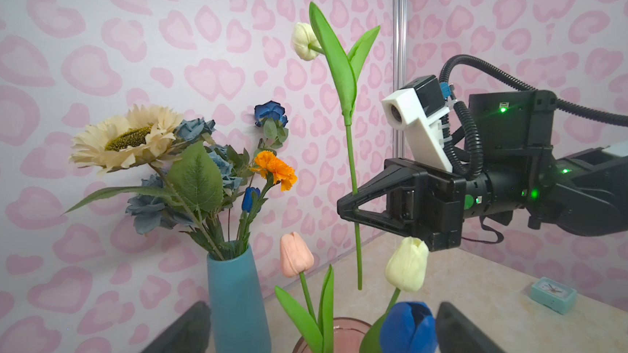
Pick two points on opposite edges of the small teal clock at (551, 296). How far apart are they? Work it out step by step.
Real span: about 6.2 cm
Opposite edges: (547, 307), (558, 282)
Apparent span = sqrt((558 - 547)^2 + (307 - 282)^2) = 27 px
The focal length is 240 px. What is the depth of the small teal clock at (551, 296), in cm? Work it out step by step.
Depth = focal length * real span / apparent span = 240 * 6.2 / 27 = 55.1 cm
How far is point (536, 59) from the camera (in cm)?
58.6
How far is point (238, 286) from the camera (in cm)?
39.9
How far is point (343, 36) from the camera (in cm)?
69.6
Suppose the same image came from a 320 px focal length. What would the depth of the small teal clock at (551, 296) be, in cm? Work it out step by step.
Depth = focal length * real span / apparent span = 320 * 6.2 / 27 = 73.5 cm
